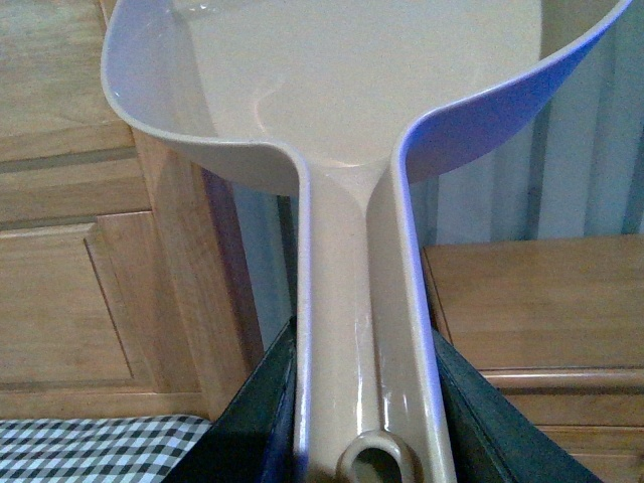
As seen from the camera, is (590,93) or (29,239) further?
(590,93)

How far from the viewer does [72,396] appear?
479 mm

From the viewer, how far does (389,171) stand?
9.7 cm

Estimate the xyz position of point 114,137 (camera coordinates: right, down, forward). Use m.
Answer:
(-0.182, -0.096, 0.350)

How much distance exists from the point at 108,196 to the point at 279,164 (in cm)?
32.3

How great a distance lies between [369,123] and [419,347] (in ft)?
0.426

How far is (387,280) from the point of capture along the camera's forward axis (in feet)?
0.300

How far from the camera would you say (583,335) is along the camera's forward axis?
533 mm

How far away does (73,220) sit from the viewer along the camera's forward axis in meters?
0.392

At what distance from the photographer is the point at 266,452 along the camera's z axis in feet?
0.198

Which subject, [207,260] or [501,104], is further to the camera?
[207,260]

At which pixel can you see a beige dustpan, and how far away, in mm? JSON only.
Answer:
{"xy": [343, 70], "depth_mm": 192}

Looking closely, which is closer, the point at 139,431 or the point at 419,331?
the point at 419,331

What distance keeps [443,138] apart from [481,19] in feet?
0.364

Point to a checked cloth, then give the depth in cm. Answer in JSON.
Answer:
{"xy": [90, 448], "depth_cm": 43.7}

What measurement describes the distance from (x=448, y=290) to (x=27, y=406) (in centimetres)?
62.5

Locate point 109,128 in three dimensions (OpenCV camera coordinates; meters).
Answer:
(-0.185, -0.104, 0.348)

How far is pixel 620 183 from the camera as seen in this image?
0.791m

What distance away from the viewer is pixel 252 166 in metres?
0.121
